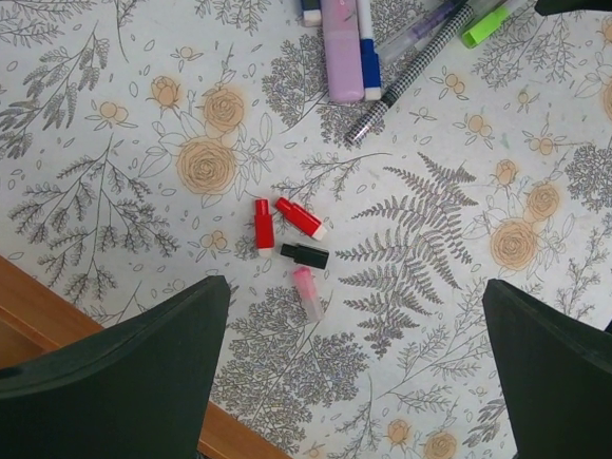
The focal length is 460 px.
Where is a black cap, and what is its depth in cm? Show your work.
Position in the image: (305, 254)
Edge pixels: (280, 248), (327, 260)
Span in pixels = √((327 - 280)² + (260 - 248)²) = 49 px
Physical span ≈ 3.4 cm
Depth = focal length · physical span / span in pixels = 460 · 3.4 / 49 = 31.9 cm
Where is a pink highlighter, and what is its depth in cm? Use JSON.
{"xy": [343, 34], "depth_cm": 30.2}
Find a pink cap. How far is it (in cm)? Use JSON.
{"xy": [306, 290], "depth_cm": 32.4}
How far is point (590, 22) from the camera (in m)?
0.348
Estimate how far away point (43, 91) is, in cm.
29.1
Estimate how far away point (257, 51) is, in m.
0.310
